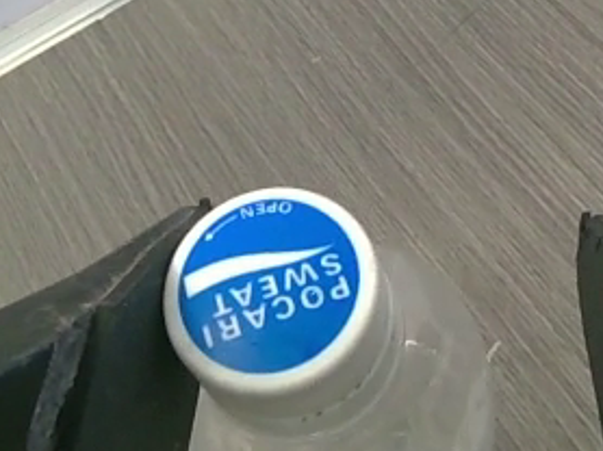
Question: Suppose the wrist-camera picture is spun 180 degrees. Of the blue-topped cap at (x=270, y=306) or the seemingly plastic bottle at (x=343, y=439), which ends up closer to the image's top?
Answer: the seemingly plastic bottle

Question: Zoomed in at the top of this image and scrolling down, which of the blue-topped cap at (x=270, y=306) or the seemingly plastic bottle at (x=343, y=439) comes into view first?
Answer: the blue-topped cap

